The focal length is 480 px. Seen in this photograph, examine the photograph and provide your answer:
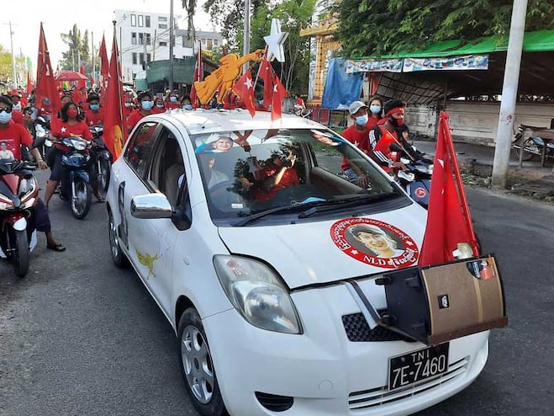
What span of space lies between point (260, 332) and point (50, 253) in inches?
156

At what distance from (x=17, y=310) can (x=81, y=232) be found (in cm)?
225

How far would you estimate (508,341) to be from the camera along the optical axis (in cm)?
361

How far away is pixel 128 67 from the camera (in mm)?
71608

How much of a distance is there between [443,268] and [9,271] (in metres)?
4.34

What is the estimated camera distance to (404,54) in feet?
38.7

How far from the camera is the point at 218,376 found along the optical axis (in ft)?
7.83

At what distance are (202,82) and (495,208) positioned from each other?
5.14m

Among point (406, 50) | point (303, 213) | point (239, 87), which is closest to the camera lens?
point (303, 213)

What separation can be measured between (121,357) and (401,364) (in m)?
1.95

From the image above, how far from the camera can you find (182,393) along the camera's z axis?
2923 millimetres

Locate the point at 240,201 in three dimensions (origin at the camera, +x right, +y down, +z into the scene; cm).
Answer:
(-23, -4, 304)

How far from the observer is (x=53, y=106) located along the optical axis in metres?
10.8

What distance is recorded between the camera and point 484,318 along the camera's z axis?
2.35 m

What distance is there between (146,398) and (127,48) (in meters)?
76.1

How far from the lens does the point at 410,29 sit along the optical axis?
38.2 feet

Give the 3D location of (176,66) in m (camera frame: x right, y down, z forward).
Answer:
(-7.02, -9.86, 32.91)

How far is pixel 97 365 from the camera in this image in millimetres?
3201

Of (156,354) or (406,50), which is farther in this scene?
(406,50)

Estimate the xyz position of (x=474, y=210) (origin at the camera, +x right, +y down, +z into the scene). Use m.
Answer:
(3.13, 0.04, 7.71)

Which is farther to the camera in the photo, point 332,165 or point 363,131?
point 363,131

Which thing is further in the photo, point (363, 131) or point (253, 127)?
point (363, 131)

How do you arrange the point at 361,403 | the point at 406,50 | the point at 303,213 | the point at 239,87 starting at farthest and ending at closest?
the point at 406,50 > the point at 239,87 > the point at 303,213 > the point at 361,403
